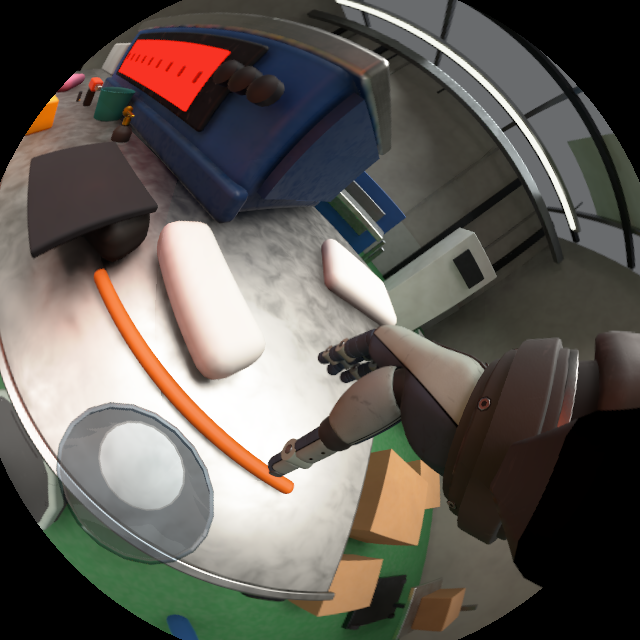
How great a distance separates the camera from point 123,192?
164mm

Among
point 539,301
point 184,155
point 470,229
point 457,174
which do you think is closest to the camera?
point 184,155

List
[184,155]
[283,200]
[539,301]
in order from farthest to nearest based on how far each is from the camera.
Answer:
[539,301] > [283,200] > [184,155]

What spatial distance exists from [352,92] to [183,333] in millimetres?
560

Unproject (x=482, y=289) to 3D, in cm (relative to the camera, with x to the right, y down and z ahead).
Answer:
(422.7, -79.3, 428.4)

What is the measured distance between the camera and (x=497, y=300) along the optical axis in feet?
12.074

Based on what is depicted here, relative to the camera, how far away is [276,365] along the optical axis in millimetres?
356

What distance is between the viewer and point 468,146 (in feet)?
8.927

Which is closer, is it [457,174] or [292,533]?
[292,533]

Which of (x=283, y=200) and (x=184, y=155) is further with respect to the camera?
(x=283, y=200)

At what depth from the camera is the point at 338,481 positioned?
30.1cm

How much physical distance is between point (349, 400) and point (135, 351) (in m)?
0.254

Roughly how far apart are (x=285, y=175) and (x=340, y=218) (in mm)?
3287

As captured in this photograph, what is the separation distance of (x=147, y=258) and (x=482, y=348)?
462.7 cm

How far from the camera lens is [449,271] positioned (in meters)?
2.930

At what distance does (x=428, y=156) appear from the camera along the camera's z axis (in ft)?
10.642

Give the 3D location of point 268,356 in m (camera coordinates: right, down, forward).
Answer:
(-0.090, 0.063, 0.354)

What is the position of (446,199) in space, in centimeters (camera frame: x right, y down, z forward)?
(287.9, -274.2, 362.2)

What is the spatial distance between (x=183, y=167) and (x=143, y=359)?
486mm

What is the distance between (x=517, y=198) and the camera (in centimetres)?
281.1

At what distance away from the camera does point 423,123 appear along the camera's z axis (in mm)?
2819

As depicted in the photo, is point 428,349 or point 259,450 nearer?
point 428,349

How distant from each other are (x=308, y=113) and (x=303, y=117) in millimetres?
14
